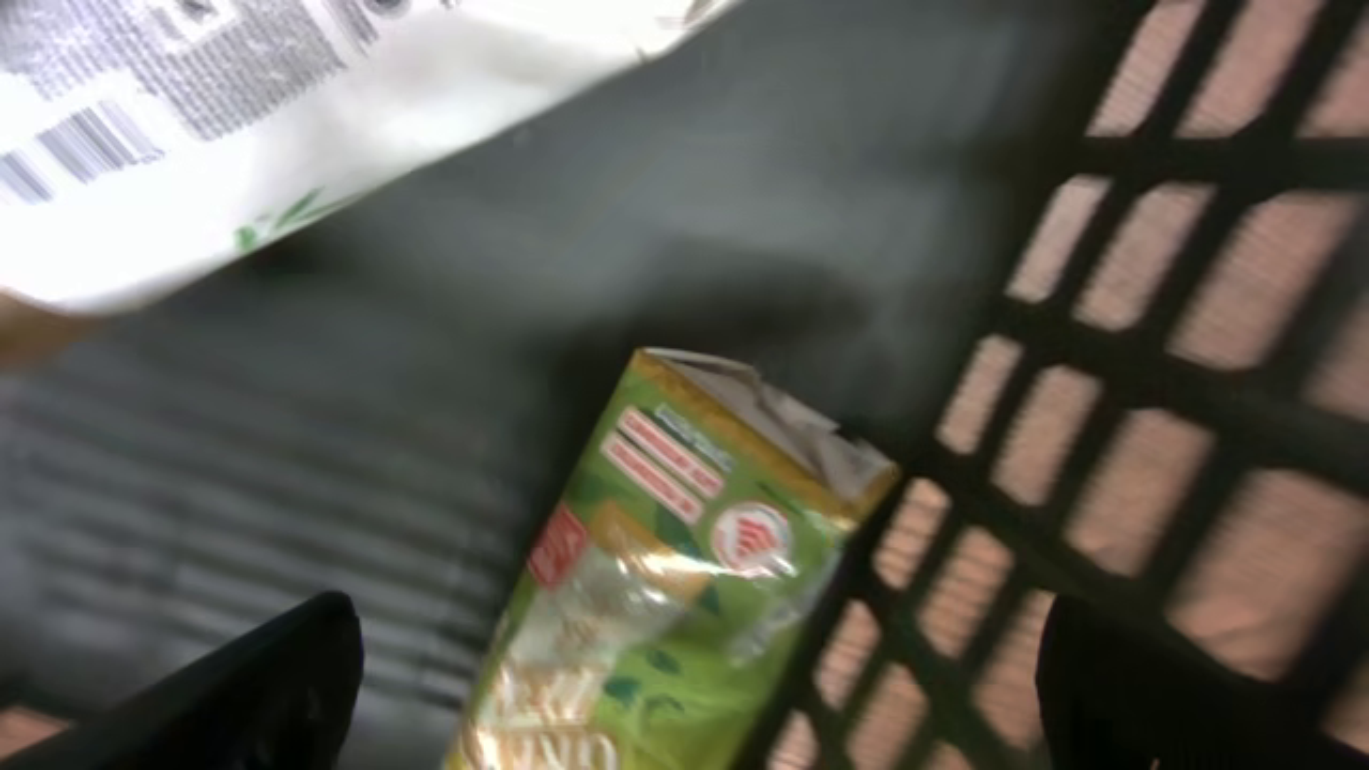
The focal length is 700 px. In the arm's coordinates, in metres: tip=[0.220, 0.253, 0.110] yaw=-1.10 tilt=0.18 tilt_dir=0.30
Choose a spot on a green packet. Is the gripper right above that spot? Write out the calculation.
Green packet: pixel (719, 499)
Where the gripper would land: (674, 468)
Gap right in the picture ≈ 0.009 m
Gap up in the picture ≈ -0.006 m
Picture right, in the arm's axes = (cos(yaw), sin(yaw)) = (cos(-1.10), sin(-1.10)) = (0.454, -0.891)
Picture up, in the arm's axes = (-sin(yaw), cos(yaw)) = (0.891, 0.454)
Move = gap right × picture right + gap up × picture up = 0.009 × (0.454, -0.891) + (-0.006) × (0.891, 0.454) = (-0.001, -0.011) m
New position = tip + move = (0.220, 0.253) + (-0.001, -0.011) = (0.219, 0.242) m
Length of the move = √((-0.001)² + (-0.011)²) = 0.011 m
Lined up (within 0.02 m)? 0.011 < 0.02, so yes
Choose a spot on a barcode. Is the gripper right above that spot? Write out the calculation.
Barcode: pixel (97, 142)
Where the gripper would land: (674, 468)
Gap right in the picture ≈ -0.104 m
Gap up in the picture ≈ 0.066 m
Picture right, in the arm's axes = (cos(yaw), sin(yaw)) = (cos(-1.10), sin(-1.10)) = (0.454, -0.891)
Picture up, in the arm's axes = (-sin(yaw), cos(yaw)) = (0.891, 0.454)
Move = gap right × picture right + gap up × picture up = -0.104 × (0.454, -0.891) + 0.066 × (0.891, 0.454) = (0.012, 0.123) m
New position = tip + move = (0.220, 0.253) + (0.012, 0.123) = (0.232, 0.376) m
Length of the move = √(0.012² + 0.123²) = 0.124 m
Lined up (within 0.02 m)? 0.124 ≥ 0.02, so no
